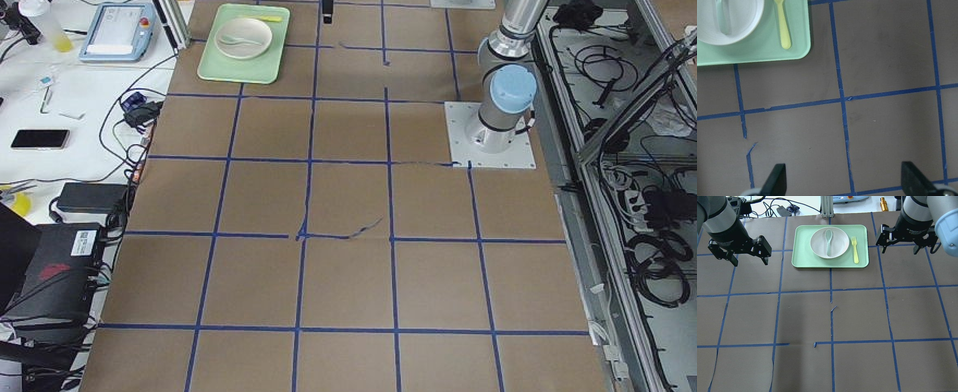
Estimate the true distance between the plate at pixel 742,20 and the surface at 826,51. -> roughly 20.6 centimeters
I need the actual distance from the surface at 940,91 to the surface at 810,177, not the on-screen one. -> roughly 38.4 centimeters
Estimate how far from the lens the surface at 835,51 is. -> roughly 45.3 centimeters
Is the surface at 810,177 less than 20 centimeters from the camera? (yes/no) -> no
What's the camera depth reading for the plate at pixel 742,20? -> roughly 43.9 centimeters
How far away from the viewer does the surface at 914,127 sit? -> roughly 46.9 centimeters
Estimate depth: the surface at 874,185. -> roughly 47.6 centimeters
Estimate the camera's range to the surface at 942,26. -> roughly 45.5 centimeters
